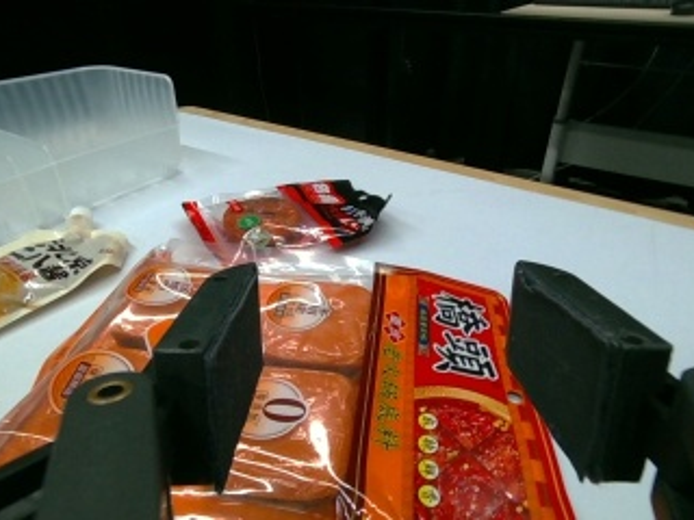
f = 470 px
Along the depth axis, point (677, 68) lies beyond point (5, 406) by 1347 mm.
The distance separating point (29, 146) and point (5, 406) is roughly 240 mm.
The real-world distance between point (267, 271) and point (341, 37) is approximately 1509 mm.
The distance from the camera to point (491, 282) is 321 mm.
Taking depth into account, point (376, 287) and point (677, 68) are 1826 mm apart.
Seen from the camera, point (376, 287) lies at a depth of 277 mm.
